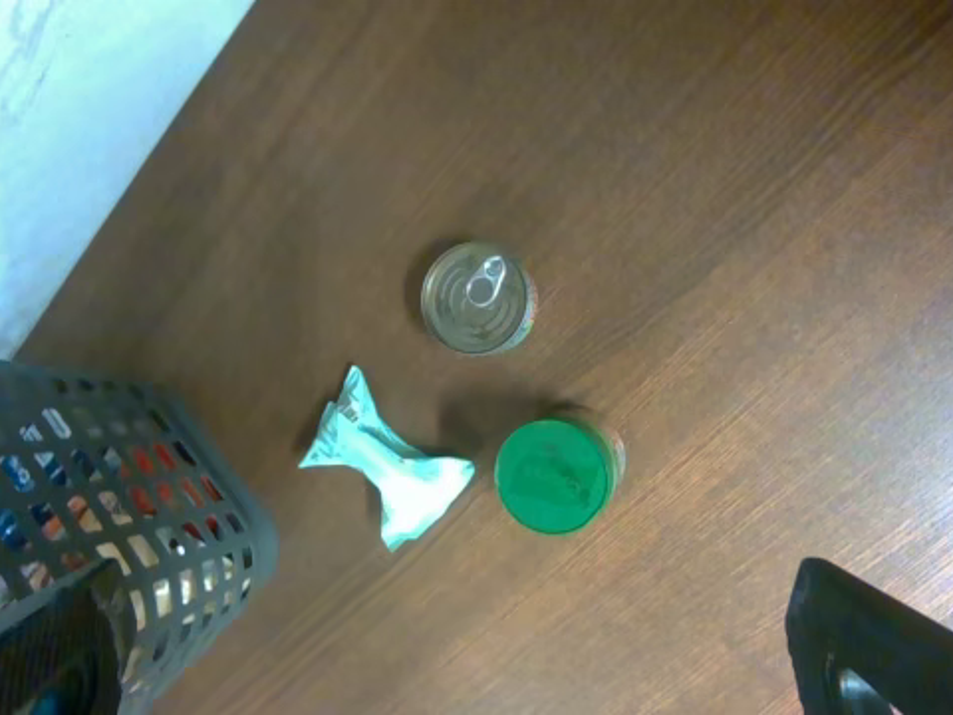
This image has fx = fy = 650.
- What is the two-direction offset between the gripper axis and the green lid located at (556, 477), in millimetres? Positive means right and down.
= [51, 143]
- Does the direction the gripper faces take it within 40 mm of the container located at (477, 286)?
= no
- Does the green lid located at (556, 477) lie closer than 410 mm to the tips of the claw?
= yes
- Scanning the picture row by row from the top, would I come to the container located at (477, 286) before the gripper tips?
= yes
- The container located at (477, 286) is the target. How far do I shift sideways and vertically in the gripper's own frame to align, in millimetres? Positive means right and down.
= [6, 67]
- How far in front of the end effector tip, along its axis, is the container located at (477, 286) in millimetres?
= 342
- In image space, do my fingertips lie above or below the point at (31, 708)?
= above
